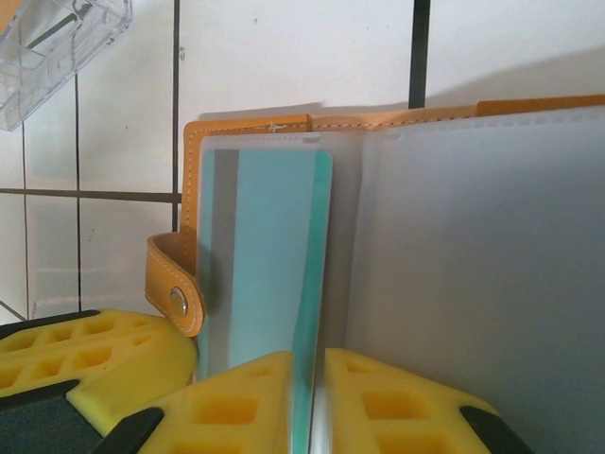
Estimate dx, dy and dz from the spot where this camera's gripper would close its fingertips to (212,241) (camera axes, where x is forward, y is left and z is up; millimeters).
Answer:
(28, 31, 31)

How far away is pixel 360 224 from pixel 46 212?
0.25m

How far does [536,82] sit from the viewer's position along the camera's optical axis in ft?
0.23

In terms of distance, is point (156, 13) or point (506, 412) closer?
point (506, 412)

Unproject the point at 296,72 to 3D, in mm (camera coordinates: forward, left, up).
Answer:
(108, 2, 46)

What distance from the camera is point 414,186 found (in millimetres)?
74

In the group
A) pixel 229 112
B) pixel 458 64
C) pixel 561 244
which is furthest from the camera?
pixel 229 112

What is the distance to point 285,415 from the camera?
0.243ft

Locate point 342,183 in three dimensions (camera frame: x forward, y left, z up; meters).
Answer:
(0.089, -0.010, 0.011)

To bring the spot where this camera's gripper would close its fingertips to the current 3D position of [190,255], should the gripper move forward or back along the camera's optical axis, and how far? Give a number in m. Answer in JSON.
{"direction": "forward", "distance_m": 0.040}

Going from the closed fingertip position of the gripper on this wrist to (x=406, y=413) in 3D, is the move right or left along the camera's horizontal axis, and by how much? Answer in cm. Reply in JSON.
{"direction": "right", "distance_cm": 1.8}

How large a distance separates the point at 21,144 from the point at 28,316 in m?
0.13

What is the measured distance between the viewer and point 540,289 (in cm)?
6.2

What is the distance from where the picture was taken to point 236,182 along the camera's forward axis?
4.38 inches

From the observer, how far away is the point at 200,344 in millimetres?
127

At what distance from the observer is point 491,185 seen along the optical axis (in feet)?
0.21

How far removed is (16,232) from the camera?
0.29 metres

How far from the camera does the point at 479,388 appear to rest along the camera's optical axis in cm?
7.0

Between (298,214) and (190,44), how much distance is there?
8.9cm

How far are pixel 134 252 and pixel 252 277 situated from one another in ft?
0.30

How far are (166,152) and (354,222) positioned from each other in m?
0.10

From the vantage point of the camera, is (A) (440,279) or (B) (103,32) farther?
(B) (103,32)

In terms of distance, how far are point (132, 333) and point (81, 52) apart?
161 mm

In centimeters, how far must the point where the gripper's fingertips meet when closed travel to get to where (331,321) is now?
1.3

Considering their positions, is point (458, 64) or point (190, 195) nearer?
point (458, 64)

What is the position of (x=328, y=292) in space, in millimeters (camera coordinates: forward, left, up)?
(94, -7, -15)

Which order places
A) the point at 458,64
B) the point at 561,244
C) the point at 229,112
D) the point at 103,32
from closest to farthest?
the point at 561,244, the point at 458,64, the point at 229,112, the point at 103,32
